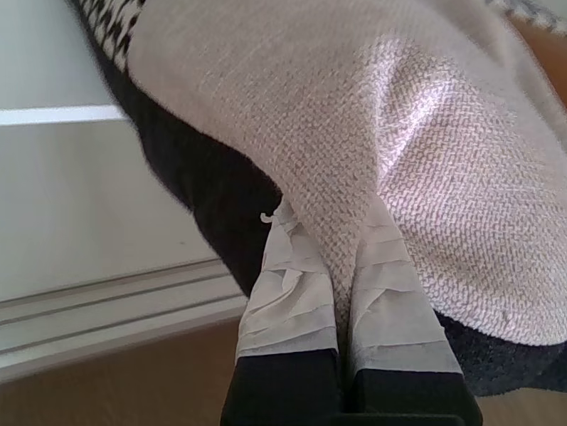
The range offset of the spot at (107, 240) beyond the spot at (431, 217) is 24 in.
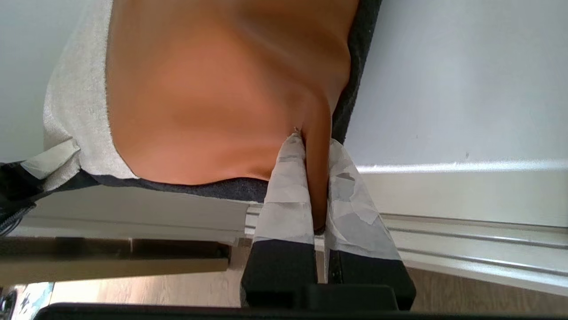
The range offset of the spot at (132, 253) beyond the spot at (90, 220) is 8 in.
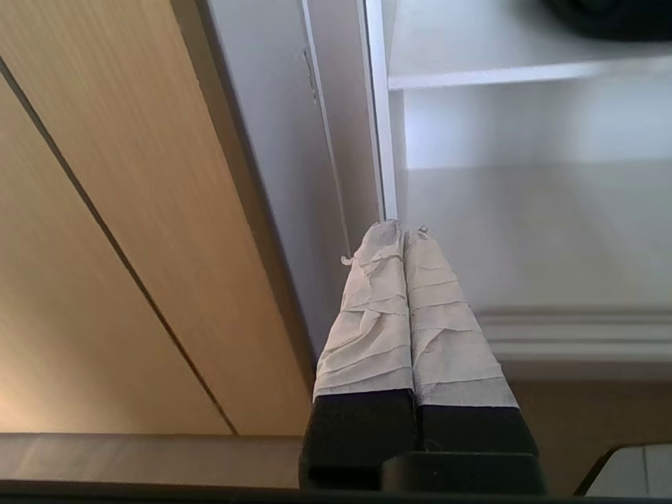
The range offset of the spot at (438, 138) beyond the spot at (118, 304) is 19 in.
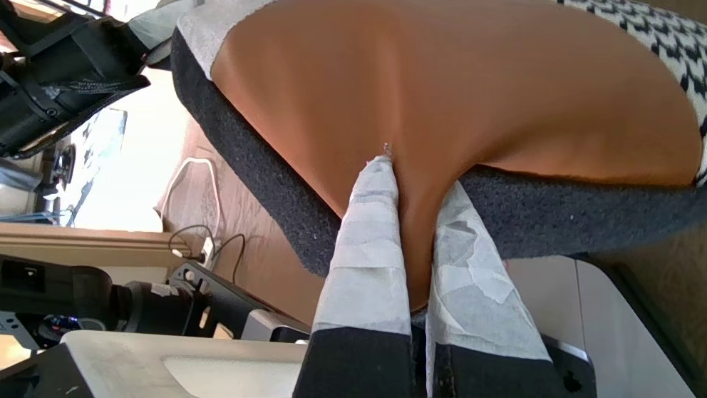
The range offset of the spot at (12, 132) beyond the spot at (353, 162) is 8 in.
